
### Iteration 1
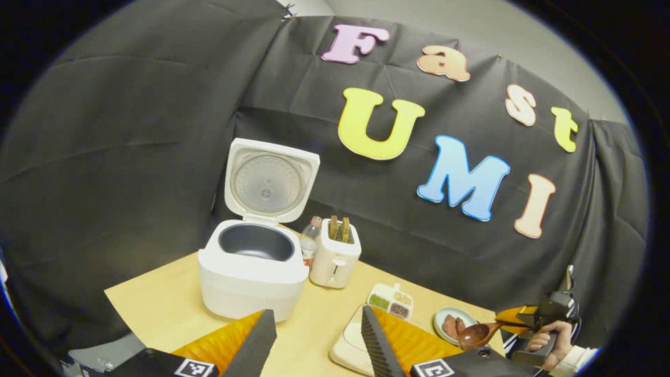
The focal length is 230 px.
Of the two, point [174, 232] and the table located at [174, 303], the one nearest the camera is the table located at [174, 303].
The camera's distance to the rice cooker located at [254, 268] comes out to 40 cm.
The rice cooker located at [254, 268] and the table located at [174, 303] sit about 29 cm from each other.
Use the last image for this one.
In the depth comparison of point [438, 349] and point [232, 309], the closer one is point [438, 349].

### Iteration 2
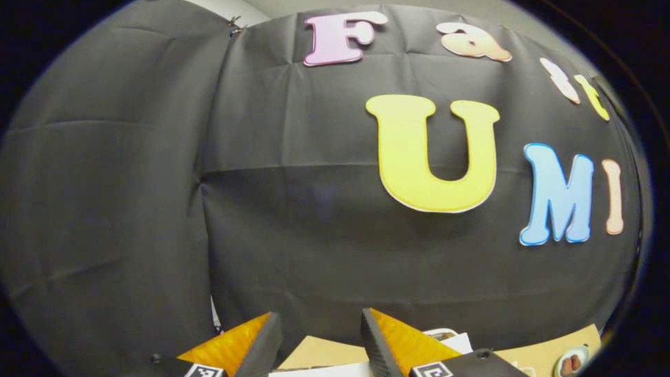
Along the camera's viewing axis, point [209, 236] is 64 cm out.
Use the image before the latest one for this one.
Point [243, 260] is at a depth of 42 cm.
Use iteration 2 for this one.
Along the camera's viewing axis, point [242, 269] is 61 cm out.
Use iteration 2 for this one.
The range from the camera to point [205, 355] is 6 cm.
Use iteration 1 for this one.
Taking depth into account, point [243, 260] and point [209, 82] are 93 cm apart.
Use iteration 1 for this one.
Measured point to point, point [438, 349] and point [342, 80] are 109 cm apart.
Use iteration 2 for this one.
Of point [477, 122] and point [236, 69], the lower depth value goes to point [477, 122].
